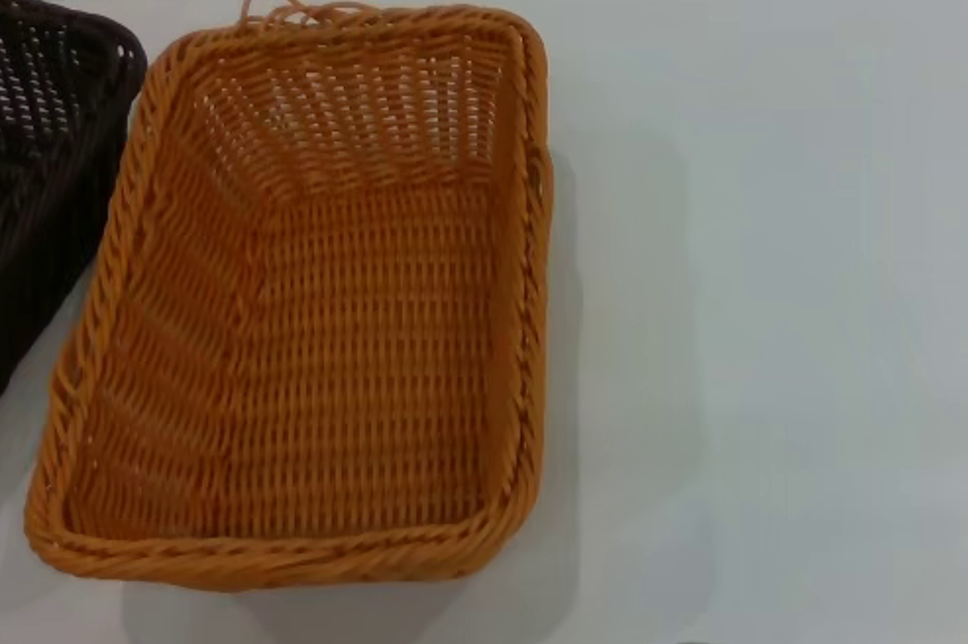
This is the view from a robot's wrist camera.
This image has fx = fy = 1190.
how wide would u say the brown basket is
Options: 20 cm | 12 cm | 34 cm
20 cm
How far into the scene is the brown basket, counting from the camera?
Options: 108 cm | 61 cm
61 cm
